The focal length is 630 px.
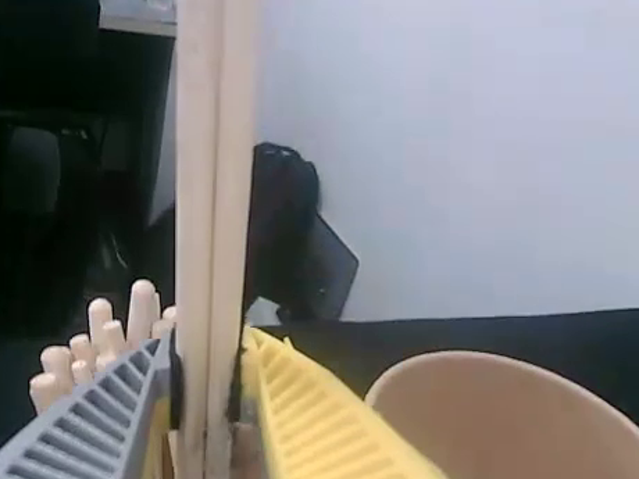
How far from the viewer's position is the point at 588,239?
1.900 feet

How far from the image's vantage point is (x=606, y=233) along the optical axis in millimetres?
565

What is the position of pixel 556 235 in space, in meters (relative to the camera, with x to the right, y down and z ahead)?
(0.215, -0.004, 0.605)

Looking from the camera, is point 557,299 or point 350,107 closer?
point 557,299

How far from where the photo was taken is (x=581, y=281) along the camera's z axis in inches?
23.05

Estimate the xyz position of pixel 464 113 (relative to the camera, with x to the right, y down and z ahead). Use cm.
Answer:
(15.3, -13.5, 69.4)

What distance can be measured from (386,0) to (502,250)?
1.157 feet

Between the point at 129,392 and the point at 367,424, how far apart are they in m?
0.039

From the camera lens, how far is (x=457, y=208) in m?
0.704

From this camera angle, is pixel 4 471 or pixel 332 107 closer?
pixel 4 471

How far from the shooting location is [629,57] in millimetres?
542

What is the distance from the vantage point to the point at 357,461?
9.1 centimetres

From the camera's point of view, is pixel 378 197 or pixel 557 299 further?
pixel 378 197

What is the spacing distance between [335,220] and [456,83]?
271 mm

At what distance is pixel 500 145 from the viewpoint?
65.4cm

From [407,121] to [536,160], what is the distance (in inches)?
7.49

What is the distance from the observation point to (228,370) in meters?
0.117

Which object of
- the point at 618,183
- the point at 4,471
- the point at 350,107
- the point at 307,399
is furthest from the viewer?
the point at 350,107

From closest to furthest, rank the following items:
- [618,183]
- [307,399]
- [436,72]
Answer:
[307,399]
[618,183]
[436,72]

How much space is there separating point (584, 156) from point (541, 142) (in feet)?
0.153

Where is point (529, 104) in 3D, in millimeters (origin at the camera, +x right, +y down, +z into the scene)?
(198, -128, 624)

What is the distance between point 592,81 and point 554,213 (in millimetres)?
118

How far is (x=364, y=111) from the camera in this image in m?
0.838
